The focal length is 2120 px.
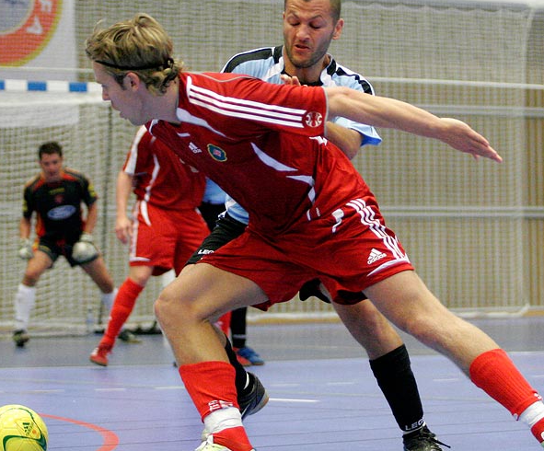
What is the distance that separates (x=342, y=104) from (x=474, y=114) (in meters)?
25.8

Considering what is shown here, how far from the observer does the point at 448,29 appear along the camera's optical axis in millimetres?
30103

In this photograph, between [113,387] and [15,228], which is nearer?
[113,387]

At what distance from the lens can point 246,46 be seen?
2819 centimetres

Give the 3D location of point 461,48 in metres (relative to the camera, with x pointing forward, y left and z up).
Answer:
(30.10, -2.69, 2.51)

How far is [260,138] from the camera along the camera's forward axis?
6551 millimetres

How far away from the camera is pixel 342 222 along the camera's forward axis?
6.91 meters

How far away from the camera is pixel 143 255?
15748mm

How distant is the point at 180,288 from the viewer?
7.04 meters

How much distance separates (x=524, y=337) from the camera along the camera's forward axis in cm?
2154

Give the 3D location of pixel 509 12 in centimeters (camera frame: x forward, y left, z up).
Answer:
(3059, -342, 307)

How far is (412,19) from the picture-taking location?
29.9 m

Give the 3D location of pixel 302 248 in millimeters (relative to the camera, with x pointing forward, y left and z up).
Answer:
(6997, -100, -74)

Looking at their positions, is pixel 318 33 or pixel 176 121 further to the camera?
pixel 318 33

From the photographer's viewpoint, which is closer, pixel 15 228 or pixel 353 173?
pixel 353 173

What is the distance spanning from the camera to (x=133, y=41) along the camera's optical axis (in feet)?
20.9

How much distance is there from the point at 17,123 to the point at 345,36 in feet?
19.4

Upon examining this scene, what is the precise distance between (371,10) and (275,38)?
1993 mm

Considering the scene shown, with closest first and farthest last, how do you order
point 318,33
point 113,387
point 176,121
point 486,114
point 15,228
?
point 176,121 < point 318,33 < point 113,387 < point 15,228 < point 486,114

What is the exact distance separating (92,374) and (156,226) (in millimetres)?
1705

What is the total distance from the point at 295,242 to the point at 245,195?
24cm

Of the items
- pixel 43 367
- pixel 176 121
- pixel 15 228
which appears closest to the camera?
pixel 176 121

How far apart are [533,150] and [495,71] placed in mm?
4671
